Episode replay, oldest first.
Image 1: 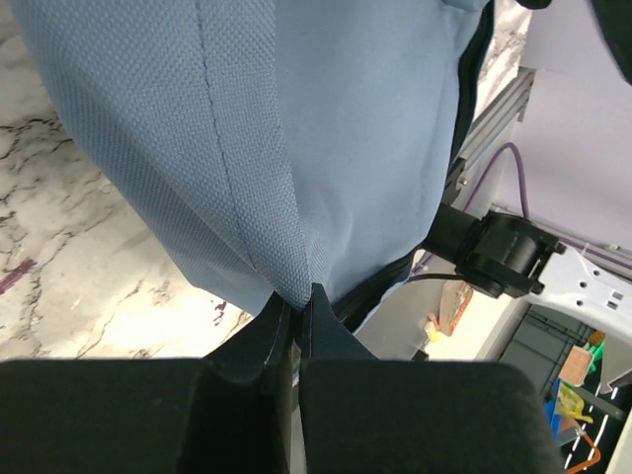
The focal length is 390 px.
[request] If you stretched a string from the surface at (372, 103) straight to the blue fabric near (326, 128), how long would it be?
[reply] 4.2 centimetres
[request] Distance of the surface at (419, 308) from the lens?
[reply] 71.7 centimetres
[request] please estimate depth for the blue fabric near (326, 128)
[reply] 23.2 centimetres
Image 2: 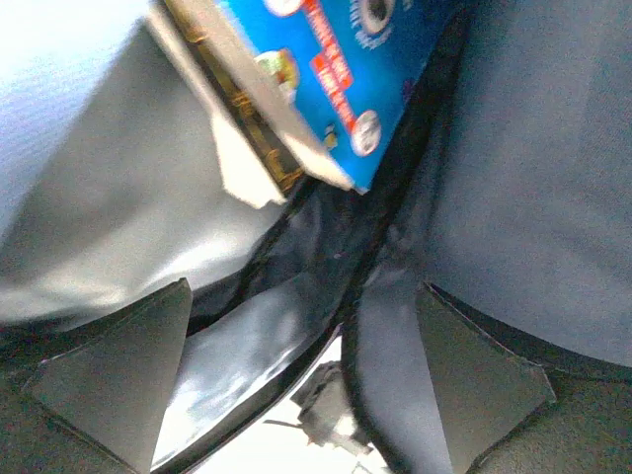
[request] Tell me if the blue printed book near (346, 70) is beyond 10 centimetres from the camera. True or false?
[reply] true
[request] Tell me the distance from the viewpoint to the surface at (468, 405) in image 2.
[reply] 9.8 centimetres
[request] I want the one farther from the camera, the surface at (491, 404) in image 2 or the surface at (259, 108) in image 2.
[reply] the surface at (259, 108) in image 2
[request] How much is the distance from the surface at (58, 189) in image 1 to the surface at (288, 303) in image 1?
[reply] 10.7 centimetres
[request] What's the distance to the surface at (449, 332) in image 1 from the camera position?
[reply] 90.3 centimetres
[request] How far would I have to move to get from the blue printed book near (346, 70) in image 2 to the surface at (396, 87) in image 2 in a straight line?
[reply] 4.7 centimetres
